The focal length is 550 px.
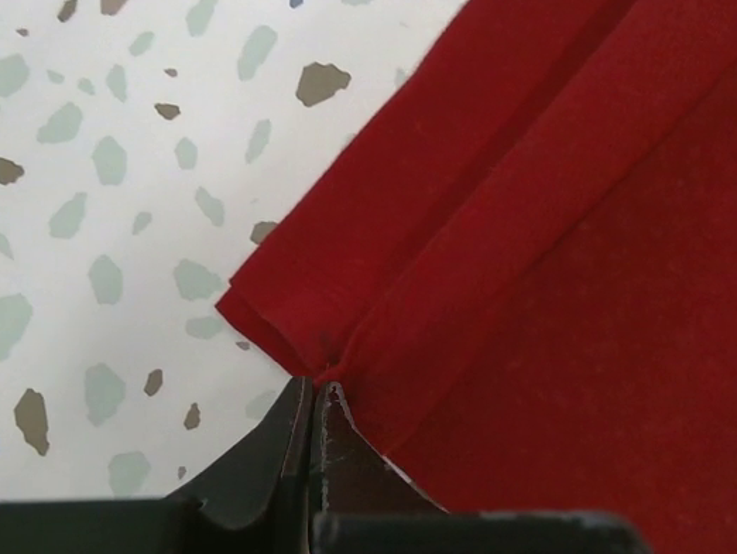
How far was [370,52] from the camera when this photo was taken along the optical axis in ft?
0.64

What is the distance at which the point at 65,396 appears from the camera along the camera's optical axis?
20.9cm

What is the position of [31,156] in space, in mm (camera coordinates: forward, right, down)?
(213, -134, -48)

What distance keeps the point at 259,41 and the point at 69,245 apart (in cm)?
10.6

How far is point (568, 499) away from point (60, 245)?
0.21 meters

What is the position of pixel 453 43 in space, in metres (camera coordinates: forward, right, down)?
(0.189, 0.029, -0.079)

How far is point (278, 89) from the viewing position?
19.9 centimetres

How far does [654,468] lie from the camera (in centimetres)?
17.7

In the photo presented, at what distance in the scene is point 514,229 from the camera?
18.0cm

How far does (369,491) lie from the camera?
76 mm

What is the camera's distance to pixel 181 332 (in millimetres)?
202

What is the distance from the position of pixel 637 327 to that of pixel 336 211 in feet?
0.35

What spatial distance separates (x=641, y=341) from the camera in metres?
0.18

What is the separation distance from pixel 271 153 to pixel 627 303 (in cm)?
13.1

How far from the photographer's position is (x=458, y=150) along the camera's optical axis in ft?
0.62

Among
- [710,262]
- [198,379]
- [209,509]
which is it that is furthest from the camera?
[198,379]

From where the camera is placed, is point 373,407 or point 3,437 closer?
point 373,407

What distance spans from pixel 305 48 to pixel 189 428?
0.476 feet

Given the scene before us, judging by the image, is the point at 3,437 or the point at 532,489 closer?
the point at 532,489

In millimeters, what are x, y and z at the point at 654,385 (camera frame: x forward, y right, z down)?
(177, 91, 35)

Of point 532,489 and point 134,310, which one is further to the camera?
point 134,310

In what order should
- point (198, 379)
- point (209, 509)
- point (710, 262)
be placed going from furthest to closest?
point (198, 379)
point (710, 262)
point (209, 509)

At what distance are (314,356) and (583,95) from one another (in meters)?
0.12
